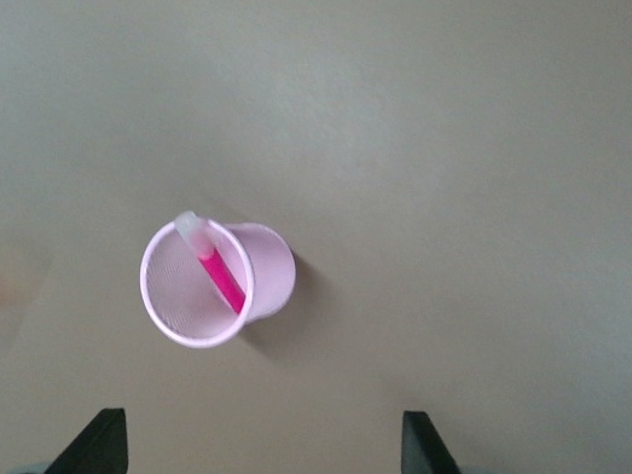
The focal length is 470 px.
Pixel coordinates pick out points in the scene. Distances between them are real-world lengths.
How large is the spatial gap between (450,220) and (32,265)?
0.422 meters

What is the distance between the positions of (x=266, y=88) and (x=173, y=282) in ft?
0.583

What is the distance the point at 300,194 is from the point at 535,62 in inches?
7.64

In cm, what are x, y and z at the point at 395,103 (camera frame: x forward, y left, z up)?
(36.6, -6.0, 10.2)

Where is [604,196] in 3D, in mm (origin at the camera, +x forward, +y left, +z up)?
(327, -195, 27)

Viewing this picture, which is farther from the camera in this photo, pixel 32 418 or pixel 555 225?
pixel 32 418

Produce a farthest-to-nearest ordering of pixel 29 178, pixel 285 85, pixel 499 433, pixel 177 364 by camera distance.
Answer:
pixel 29 178 > pixel 177 364 > pixel 285 85 > pixel 499 433

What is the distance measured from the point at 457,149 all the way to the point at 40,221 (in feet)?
1.353

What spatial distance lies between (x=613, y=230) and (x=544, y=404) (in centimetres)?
13.1

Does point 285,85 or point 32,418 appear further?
point 32,418

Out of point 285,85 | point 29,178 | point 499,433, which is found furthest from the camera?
point 29,178

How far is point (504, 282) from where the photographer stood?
0.345 meters

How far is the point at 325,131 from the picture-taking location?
0.383m

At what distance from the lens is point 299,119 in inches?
15.32

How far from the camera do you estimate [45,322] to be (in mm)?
476

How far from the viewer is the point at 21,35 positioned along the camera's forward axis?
0.474 meters

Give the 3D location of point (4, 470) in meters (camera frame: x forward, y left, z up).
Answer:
(0.500, 0.355, -0.266)

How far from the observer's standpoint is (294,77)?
0.390m

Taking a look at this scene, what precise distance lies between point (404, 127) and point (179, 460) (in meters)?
0.362

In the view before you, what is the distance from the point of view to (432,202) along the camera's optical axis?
1.180ft

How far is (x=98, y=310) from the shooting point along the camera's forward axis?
0.455 m

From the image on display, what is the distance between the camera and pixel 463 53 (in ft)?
1.155
